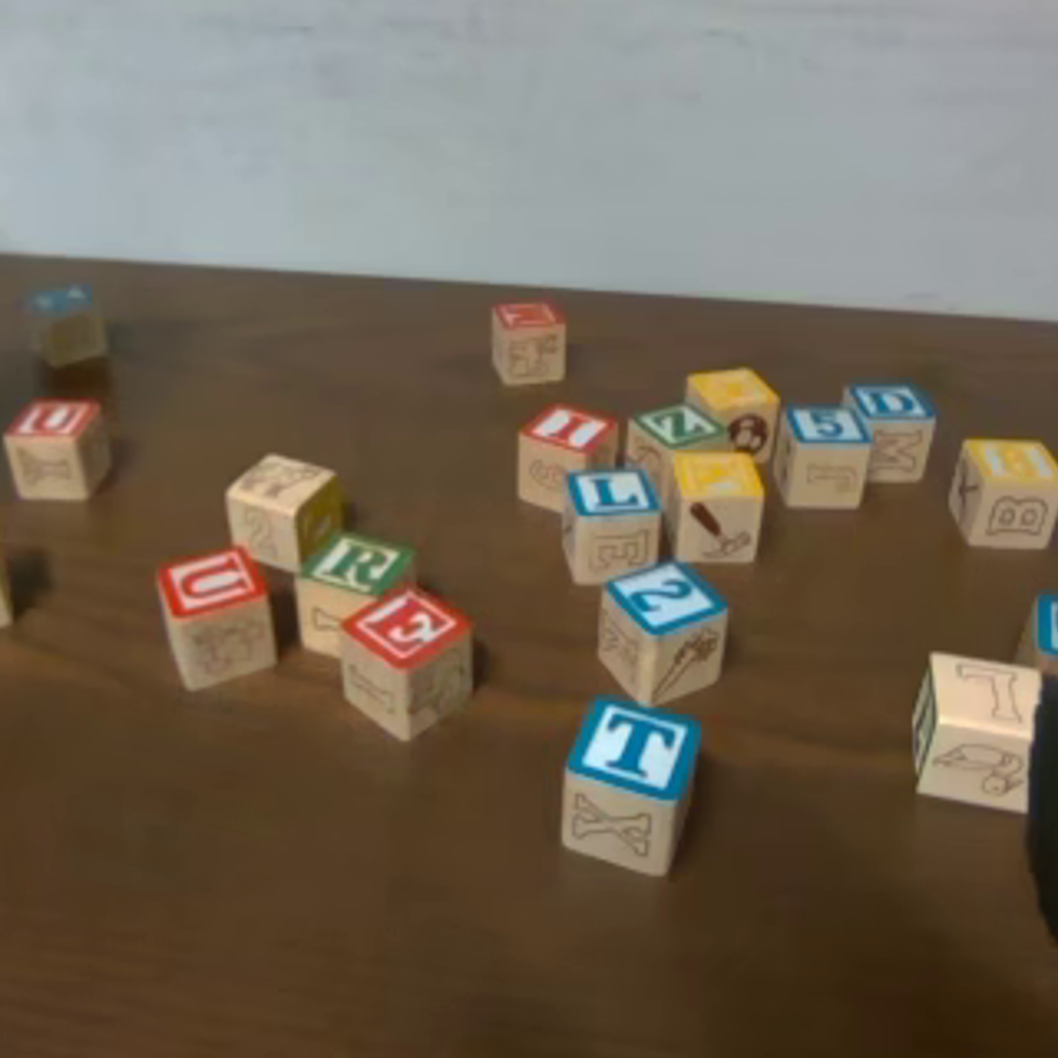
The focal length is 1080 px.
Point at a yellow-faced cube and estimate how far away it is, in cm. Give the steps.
Pixel: (1006, 477)
Edge pixels: (1008, 441), (1008, 547)
Apparent span = 547 - 441 = 106 px
Physical span ≈ 4.0 cm
Distance = focal length × physical span / apparent span = 1080 × 4.0 / 106 = 40.8 cm
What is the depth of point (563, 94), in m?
0.57
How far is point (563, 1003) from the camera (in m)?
0.26
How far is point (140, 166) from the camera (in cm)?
63.4
